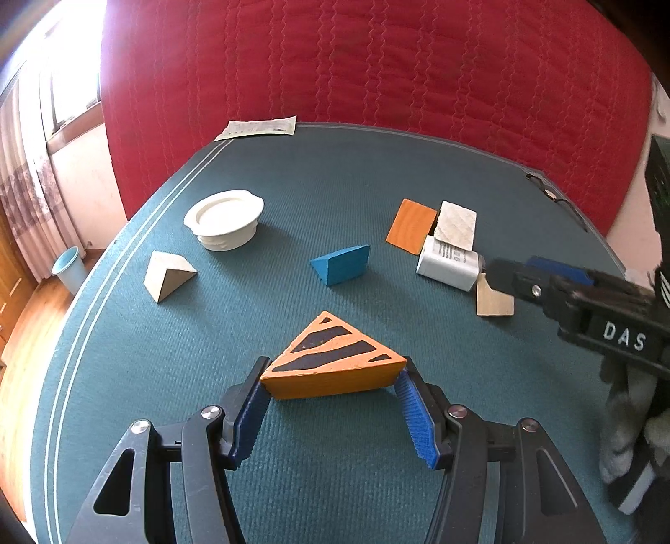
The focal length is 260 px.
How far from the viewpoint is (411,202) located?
0.194 metres

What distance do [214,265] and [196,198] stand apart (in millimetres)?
119

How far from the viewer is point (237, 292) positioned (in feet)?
0.526

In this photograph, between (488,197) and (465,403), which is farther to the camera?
(488,197)

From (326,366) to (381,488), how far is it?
2.63 inches

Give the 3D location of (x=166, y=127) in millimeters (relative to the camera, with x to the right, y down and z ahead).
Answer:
(-415, -406, 431)

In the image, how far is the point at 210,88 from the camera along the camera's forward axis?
379 mm

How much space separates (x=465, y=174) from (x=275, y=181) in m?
0.281

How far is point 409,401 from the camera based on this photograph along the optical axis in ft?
0.300

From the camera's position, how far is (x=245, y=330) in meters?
0.143

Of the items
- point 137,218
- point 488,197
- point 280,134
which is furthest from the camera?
point 280,134

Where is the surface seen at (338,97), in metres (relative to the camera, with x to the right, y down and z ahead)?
(0.005, -0.401, 0.415)

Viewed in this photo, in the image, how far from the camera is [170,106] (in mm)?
392

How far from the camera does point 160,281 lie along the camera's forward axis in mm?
145

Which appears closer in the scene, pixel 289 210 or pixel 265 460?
pixel 265 460

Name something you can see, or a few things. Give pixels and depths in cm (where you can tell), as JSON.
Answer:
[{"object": "tan wedge", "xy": [168, 276], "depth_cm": 14.6}, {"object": "paper slip", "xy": [255, 128], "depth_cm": 38.8}, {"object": "red quilt", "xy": [377, 63]}, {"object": "green table", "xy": [125, 377], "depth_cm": 11.2}, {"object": "blue wedge", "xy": [341, 263], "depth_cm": 15.7}, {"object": "white round lid", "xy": [223, 218], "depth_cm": 18.0}]

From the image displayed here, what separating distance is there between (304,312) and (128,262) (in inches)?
6.67

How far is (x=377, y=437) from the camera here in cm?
11.0
